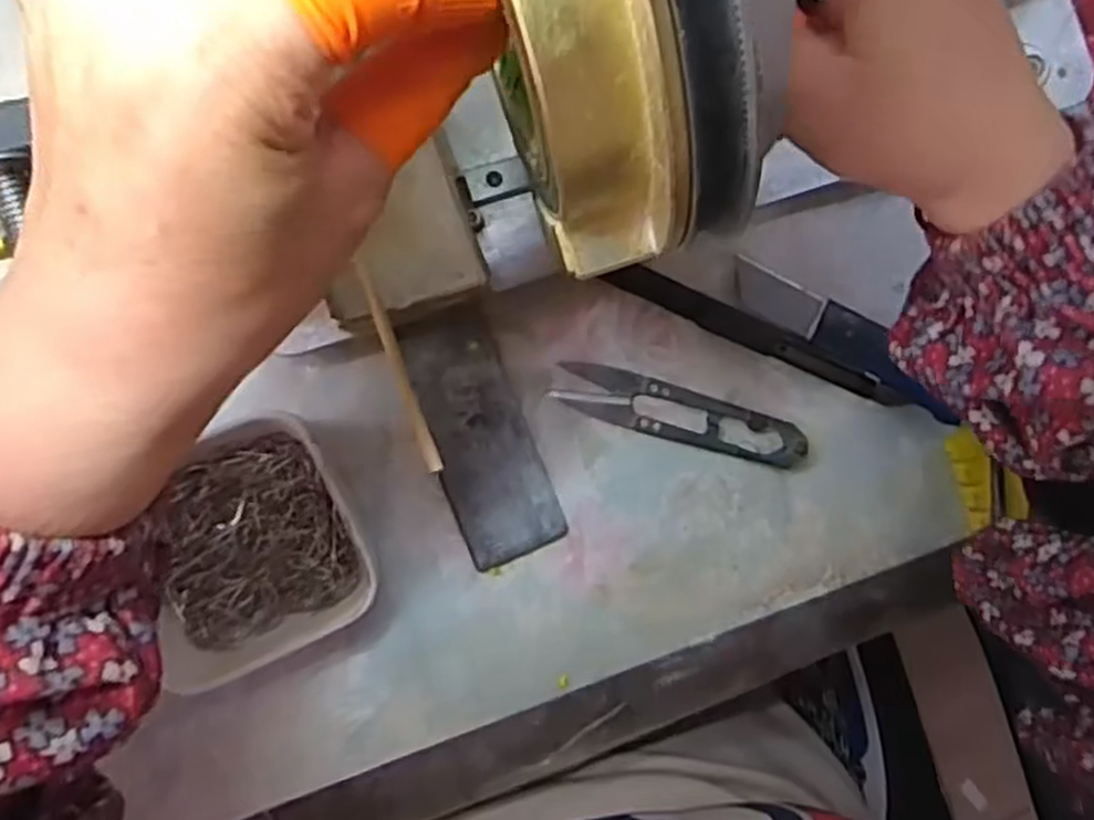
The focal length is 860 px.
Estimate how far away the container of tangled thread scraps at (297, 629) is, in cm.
31.0
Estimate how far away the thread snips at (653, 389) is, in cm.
33.9
